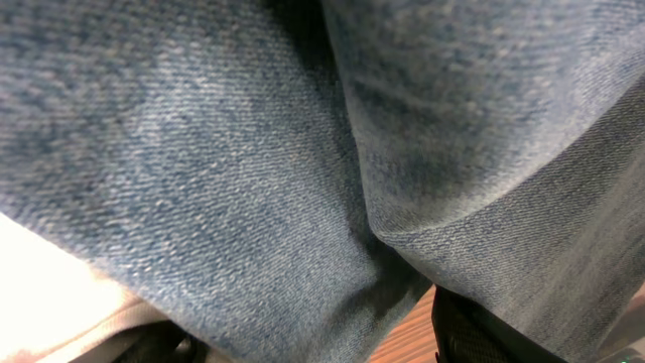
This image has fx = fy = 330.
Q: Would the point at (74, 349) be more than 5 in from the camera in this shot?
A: no
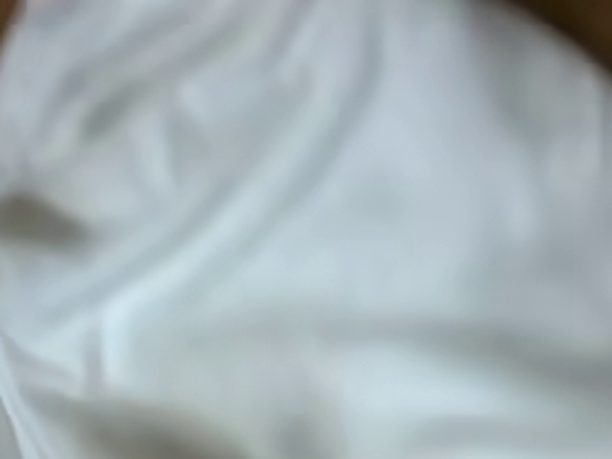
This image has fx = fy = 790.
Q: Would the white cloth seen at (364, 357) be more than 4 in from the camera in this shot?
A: yes
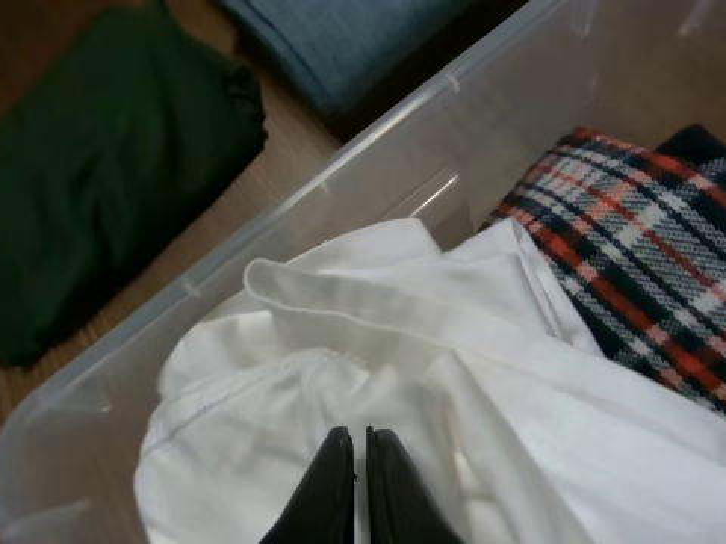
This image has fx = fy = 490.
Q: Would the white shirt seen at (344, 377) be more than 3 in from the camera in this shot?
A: yes
